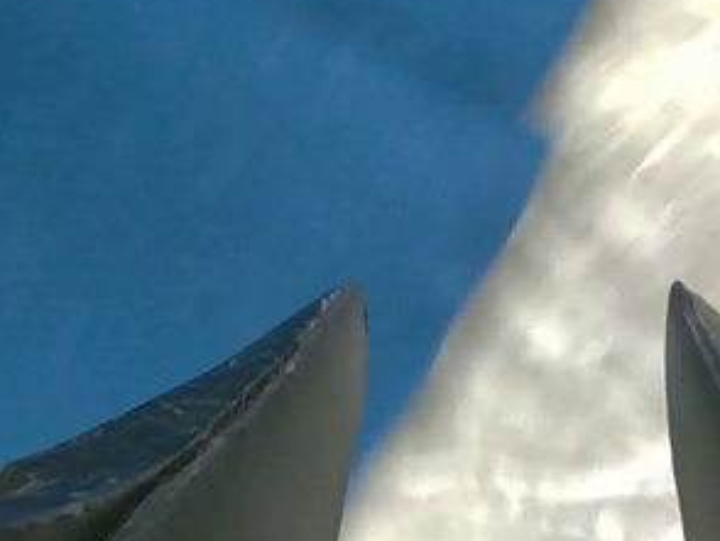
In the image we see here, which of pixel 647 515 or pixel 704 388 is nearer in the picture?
pixel 704 388

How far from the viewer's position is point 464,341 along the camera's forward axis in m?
0.226

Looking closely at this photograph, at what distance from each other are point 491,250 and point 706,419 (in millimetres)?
117

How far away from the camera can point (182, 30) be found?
0.207 meters

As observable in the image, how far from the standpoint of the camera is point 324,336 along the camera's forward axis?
0.126 metres

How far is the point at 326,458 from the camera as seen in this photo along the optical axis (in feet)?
0.420

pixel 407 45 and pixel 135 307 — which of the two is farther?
pixel 135 307

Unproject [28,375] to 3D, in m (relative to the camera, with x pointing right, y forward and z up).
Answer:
(-0.072, 0.233, -0.023)

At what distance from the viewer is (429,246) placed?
8.41 inches

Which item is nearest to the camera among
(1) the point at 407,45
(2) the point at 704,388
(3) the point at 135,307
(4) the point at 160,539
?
(4) the point at 160,539

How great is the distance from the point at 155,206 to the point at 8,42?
0.148 feet

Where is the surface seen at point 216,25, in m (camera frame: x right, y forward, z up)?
(-0.029, 0.206, 0.051)

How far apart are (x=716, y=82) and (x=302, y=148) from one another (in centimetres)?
9.4

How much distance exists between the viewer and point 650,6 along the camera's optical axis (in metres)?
0.205

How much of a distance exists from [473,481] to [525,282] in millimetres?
50

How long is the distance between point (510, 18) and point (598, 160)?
0.039 meters

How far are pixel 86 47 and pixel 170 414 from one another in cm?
13.1

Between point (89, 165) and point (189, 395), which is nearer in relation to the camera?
point (189, 395)

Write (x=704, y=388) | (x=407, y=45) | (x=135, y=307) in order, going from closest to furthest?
(x=704, y=388) → (x=407, y=45) → (x=135, y=307)

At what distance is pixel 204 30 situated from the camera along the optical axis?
0.207 meters

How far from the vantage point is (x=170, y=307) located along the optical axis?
0.223 m

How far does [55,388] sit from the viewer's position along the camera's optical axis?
233 millimetres

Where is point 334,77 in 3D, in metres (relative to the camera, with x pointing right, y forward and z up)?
(-0.005, 0.207, 0.041)
